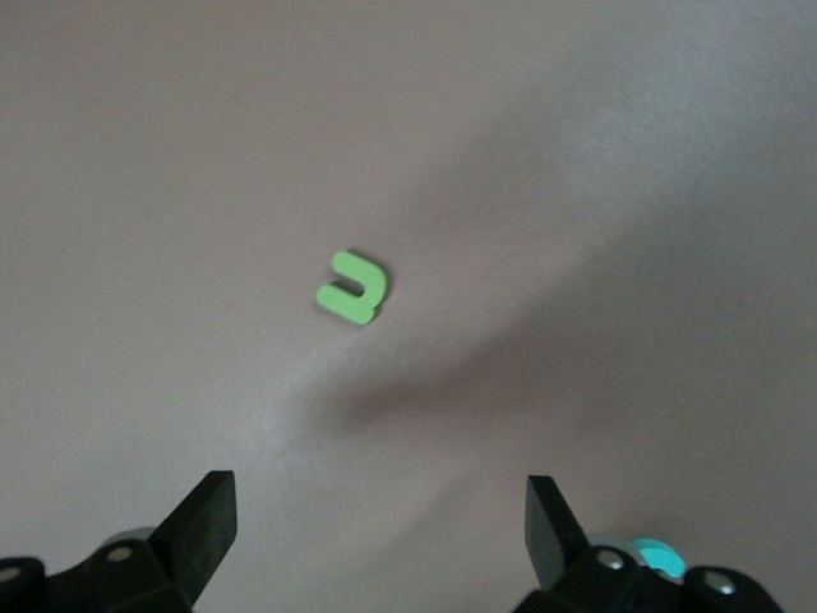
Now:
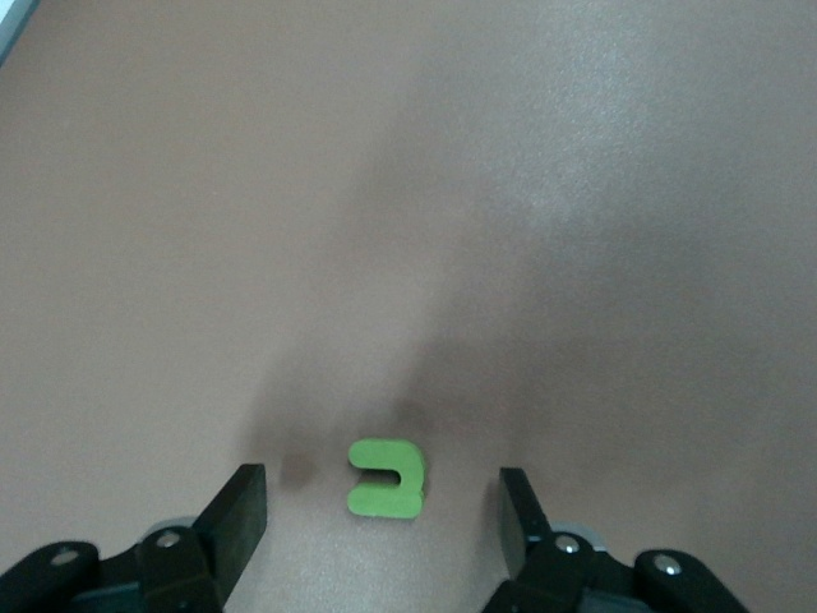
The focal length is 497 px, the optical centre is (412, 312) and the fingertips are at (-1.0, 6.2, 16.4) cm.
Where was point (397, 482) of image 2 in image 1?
[360, 293]
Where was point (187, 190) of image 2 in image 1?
out of view
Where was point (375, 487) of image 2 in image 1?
[342, 292]
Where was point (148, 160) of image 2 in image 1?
out of view
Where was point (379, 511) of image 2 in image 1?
[339, 310]
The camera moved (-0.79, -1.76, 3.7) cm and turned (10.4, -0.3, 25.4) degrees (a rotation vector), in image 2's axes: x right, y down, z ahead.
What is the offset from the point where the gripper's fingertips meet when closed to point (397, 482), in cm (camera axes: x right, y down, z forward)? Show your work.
Match in image 1: (360, 293)
Lens distortion: small
With the camera's turn undone = (360, 293) rotated by (-10.4, 0.3, -25.4) degrees = (379, 405)
Disparity in y = 405 - 482 = -77 px
Pixels from centre = 405 - 312 = 93 px
Depth = (focal length * move down - pixels from centre * move ahead) / disparity = (497 * (-1.76) - 93 * 3.7) / (-77) = (-874.72 - 344.1) / (-77) = -1218.82 / (-77) = 15.8 cm
Right of the camera = (x - centre x) * depth / focal length = (397 - 412) * 15.8 / 497 = -0.5 cm
Down from the camera = (y - centre y) * depth / focal length = (482 - 312) * 15.8 / 497 = 5.4 cm
Offset = (right, down, depth) - fingertips = (-0.5, 5.4, 15.8) - (-1.0, 6.2, 16.4) = (0.5, -0.8, -0.6) cm
Between the fingers? yes
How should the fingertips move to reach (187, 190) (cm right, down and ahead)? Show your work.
Match in image 1: out of view, so can't triangulate
Depth ~ 18.5 cm
Right of the camera = (x - centre x) * depth / focal length = (187 - 412) * 18.5 / 497 = -8.4 cm
Down from the camera = (y - centre y) * depth / focal length = (190 - 312) * 18.5 / 497 = -4.5 cm
Offset = (right, down, depth) - fingertips = (-8.4, -4.5, 18.5) - (-1.0, 6.2, 16.4) = (-7.4, -10.7, 2.1) cm
Between the fingers? no
